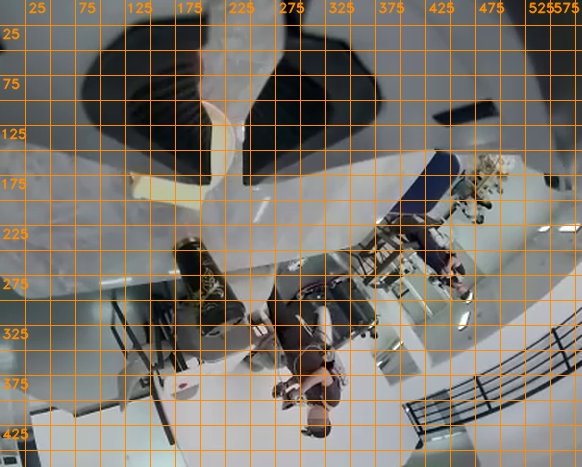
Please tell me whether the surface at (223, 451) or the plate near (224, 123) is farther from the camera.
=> the surface at (223, 451)
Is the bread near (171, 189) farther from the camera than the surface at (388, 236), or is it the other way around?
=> the surface at (388, 236)
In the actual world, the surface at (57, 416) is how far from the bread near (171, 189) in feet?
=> about 17.3 ft
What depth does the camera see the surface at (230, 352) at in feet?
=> about 3.4 ft
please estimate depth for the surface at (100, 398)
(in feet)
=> about 7.4 ft
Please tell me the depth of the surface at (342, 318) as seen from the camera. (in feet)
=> about 11.4 ft
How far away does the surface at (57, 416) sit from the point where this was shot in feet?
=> about 5.3 ft
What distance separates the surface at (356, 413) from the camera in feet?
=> about 9.0 ft
